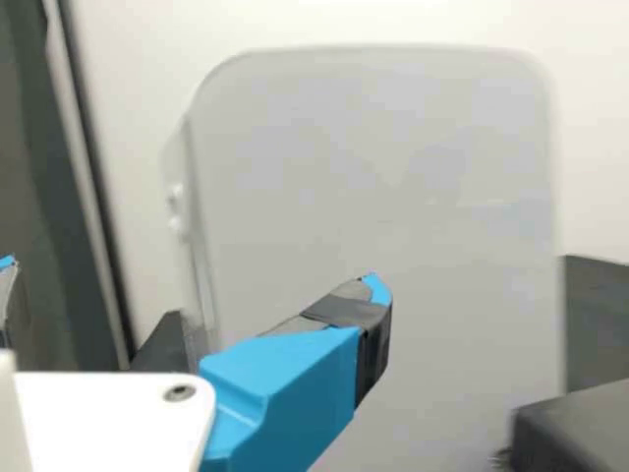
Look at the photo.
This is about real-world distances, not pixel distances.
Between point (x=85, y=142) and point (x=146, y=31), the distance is 350 millimetres.
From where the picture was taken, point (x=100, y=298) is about 1277 millimetres away.
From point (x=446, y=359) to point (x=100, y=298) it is 1207 millimetres.
